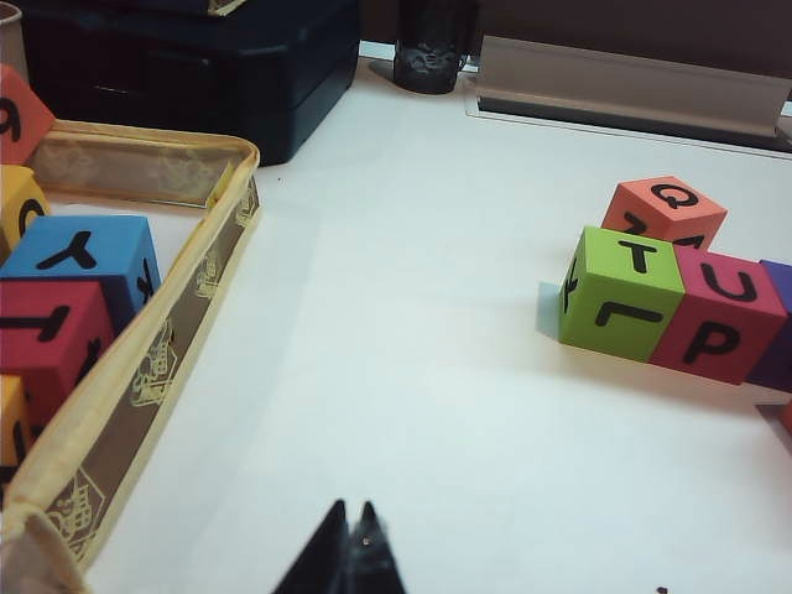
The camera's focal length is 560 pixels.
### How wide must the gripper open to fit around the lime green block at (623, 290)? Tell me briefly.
The lime green block at (623, 290) is roughly 6.3 centimeters across.

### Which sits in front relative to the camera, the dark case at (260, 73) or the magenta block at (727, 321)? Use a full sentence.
Of the dark case at (260, 73) and the magenta block at (727, 321), the one in front from the camera's view is the magenta block.

